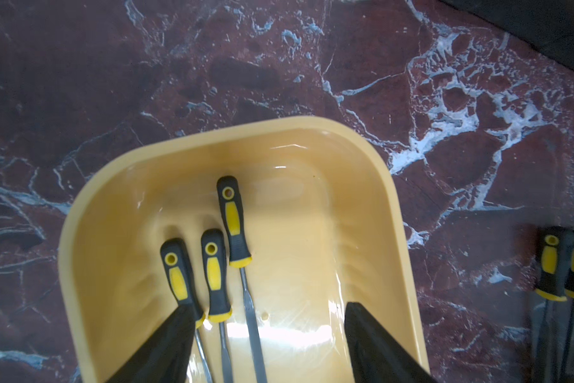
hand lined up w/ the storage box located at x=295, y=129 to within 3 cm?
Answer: No
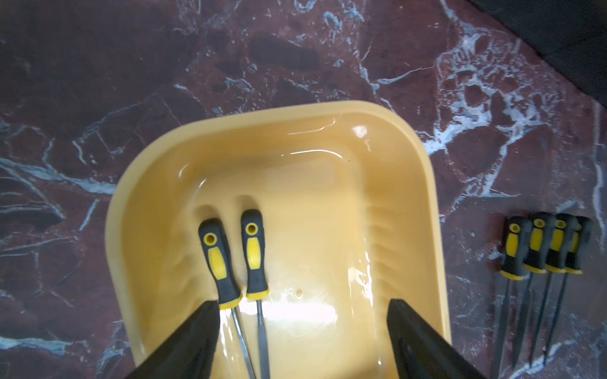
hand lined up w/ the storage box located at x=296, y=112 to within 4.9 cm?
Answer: No
